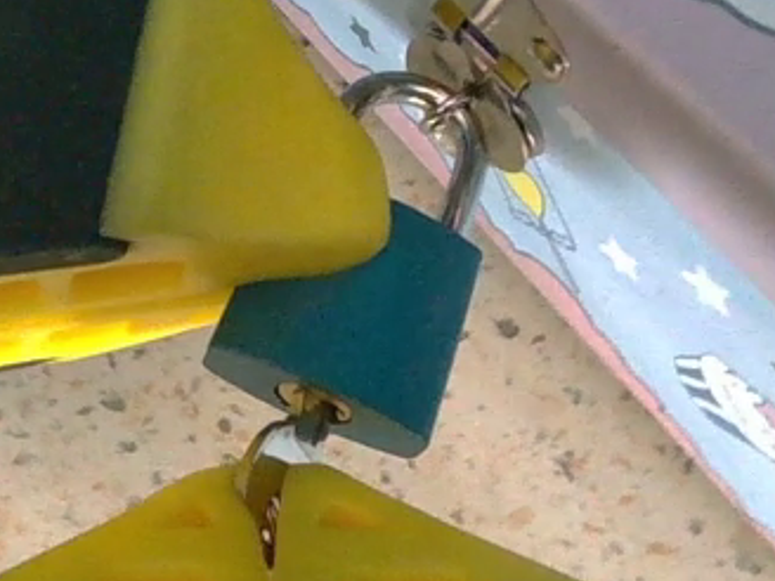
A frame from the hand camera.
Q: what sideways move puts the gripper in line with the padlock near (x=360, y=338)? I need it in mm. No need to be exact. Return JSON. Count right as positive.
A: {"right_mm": 9}
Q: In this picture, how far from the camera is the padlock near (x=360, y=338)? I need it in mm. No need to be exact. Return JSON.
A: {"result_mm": 93}
